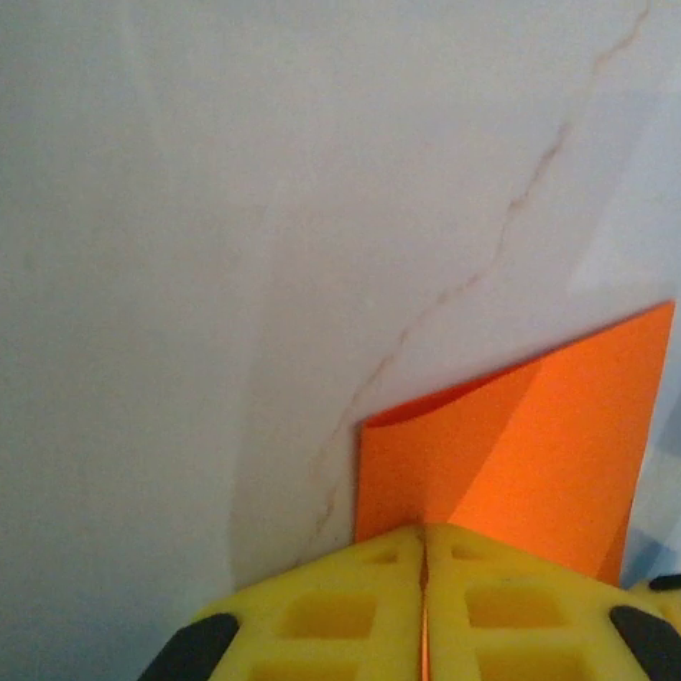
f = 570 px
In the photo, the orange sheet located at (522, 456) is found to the right of the gripper.
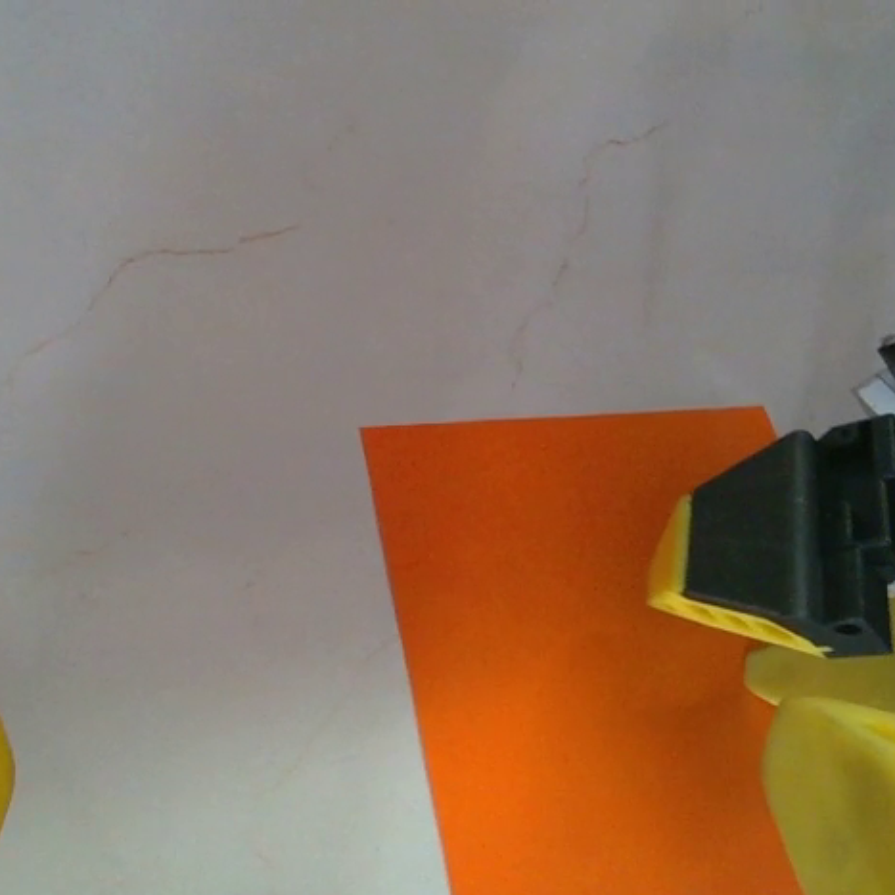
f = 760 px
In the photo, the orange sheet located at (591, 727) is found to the right of the gripper.
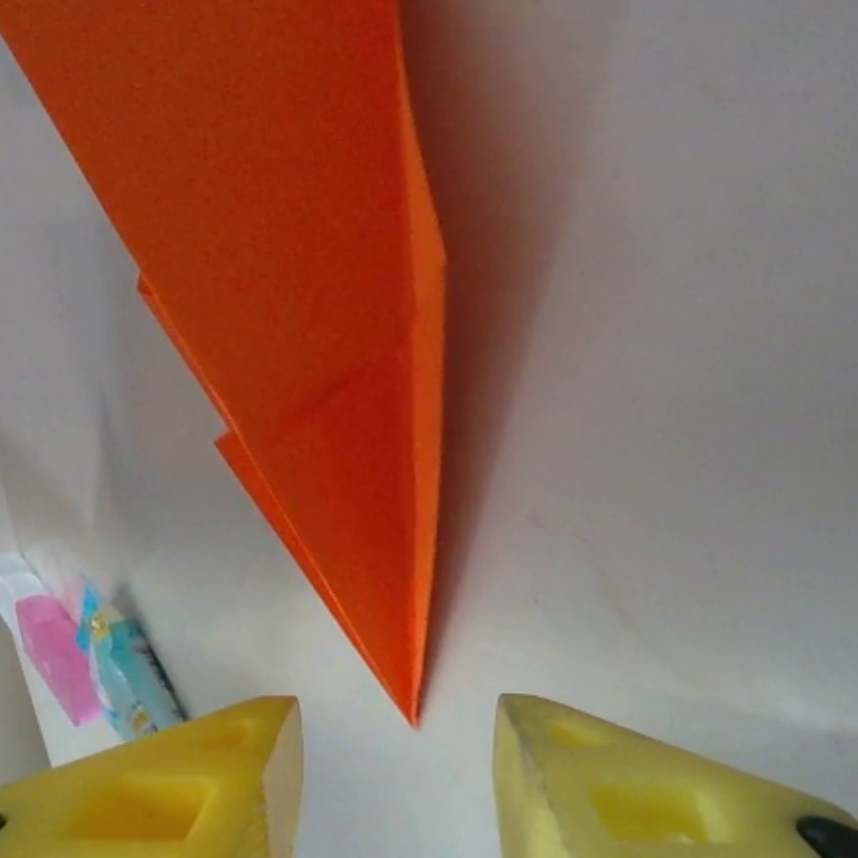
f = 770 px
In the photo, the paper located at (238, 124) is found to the left of the gripper.
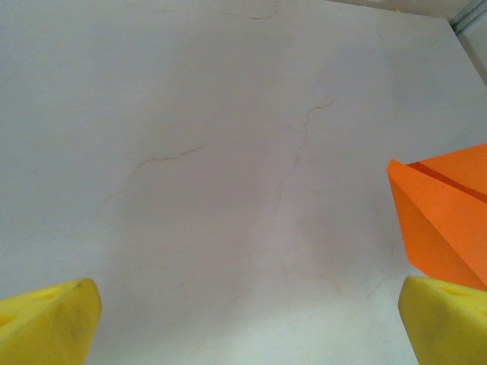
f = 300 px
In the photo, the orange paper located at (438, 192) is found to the right of the gripper.
